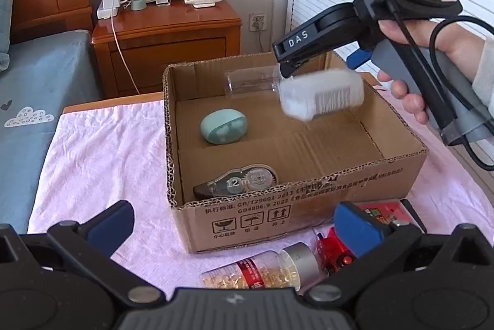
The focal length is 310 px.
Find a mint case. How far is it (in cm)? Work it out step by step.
Pixel: (224, 126)
Edges: (200, 129), (247, 123)
Apparent span = sqrt((247 - 200)^2 + (129 - 123)^2) = 47 px
True span: about 5.8 cm
Depth = focal length * true span / apparent span = 310 * 5.8 / 47 = 38.3 cm
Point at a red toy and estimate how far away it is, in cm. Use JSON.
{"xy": [333, 254], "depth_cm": 24.5}
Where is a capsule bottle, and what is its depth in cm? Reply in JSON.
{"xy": [263, 273], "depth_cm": 21.7}
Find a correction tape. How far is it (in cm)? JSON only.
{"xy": [238, 181], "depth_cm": 31.2}
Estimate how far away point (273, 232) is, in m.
0.277
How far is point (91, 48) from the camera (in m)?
0.915
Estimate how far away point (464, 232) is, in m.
0.076
